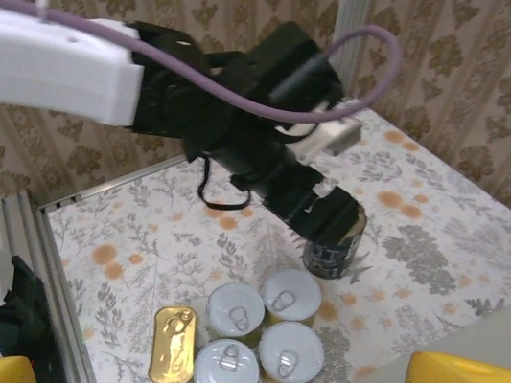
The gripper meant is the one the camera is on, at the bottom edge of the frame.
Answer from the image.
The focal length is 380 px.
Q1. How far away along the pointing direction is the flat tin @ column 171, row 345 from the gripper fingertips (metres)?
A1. 0.287 m

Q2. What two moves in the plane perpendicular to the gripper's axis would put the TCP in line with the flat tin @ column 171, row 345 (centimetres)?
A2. 5.5 cm left, 25.1 cm down

